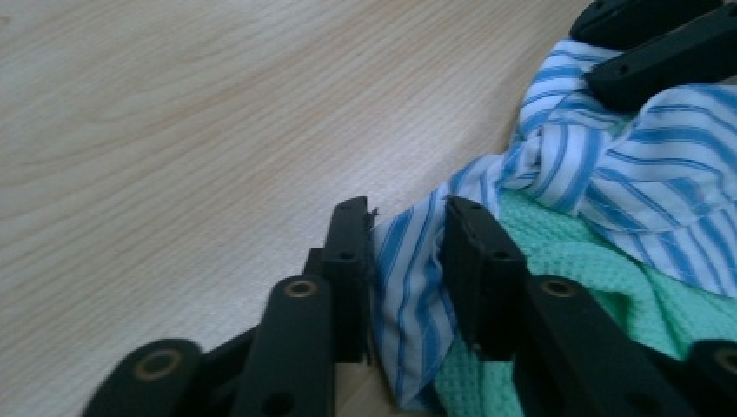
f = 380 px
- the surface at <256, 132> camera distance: 12.1 centimeters.
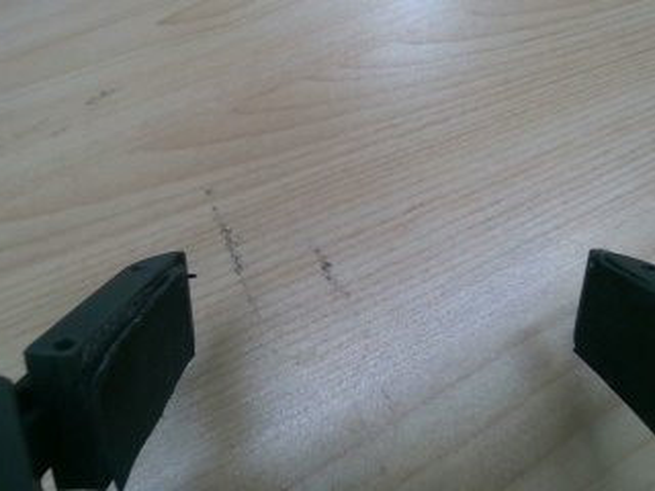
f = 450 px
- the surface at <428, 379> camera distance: 10.4 centimeters.
